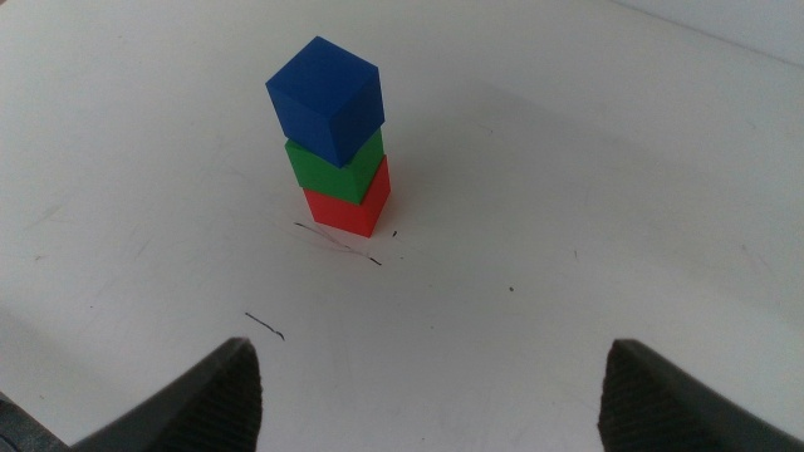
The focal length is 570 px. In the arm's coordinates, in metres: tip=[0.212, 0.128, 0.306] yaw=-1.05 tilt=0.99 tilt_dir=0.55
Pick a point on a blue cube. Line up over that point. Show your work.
Blue cube: pixel (324, 93)
Spot straight below the gripper: below the picture
Gap right in the picture: about -0.059 m
Gap up in the picture: about 0.225 m
Picture right, in the arm's axes = (cos(yaw), sin(yaw)) = (cos(-1.05), sin(-1.05)) = (0.498, -0.867)
Picture up, in the arm's axes = (-sin(yaw), cos(yaw)) = (0.867, 0.498)
Move = gap right * picture right + gap up * picture up = -0.059 * (0.498, -0.867) + 0.225 * (0.867, 0.498) = (0.166, 0.163) m
New position = tip + move = (0.212, 0.128) + (0.166, 0.163) = (0.378, 0.291) m
Distance to move = sqrt(0.166^2 + 0.163^2) = 0.233 m
Lined up before moving (within 0.02 m)? 0.233 >= 0.02, so no
